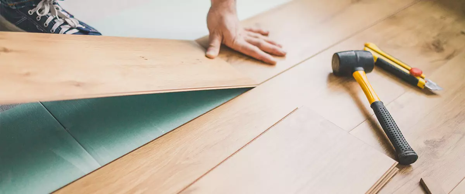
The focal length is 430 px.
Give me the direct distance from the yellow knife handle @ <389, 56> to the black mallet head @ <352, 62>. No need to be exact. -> around 120mm
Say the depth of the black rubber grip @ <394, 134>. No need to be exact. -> around 750mm
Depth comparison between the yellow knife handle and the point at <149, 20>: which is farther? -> the point at <149, 20>
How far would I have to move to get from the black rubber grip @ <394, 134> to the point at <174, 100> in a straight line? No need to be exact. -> around 410mm
